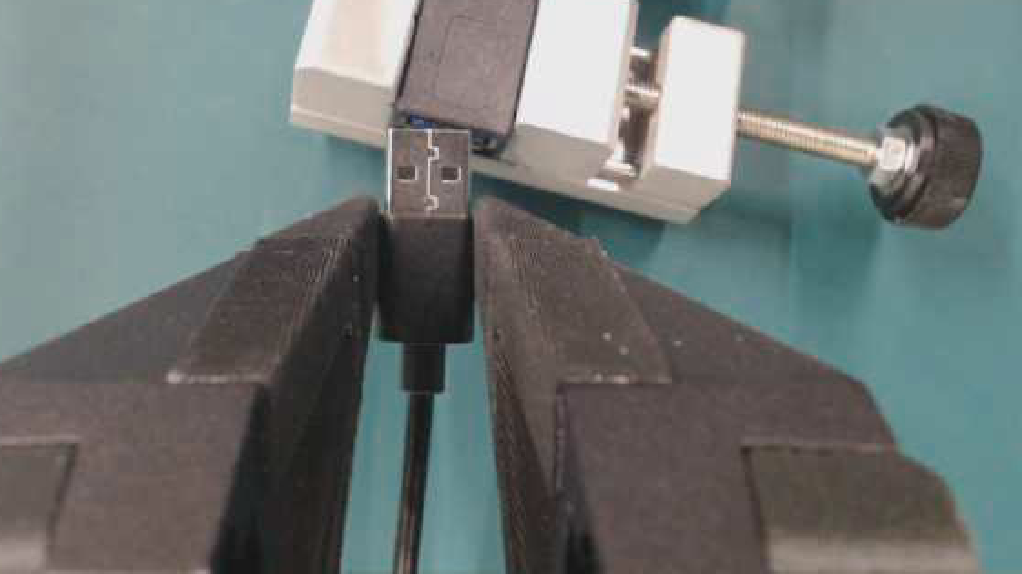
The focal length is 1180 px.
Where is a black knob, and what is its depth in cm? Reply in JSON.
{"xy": [931, 195], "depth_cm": 16.8}
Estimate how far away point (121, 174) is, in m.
0.18
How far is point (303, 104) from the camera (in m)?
0.17
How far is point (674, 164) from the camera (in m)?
0.17
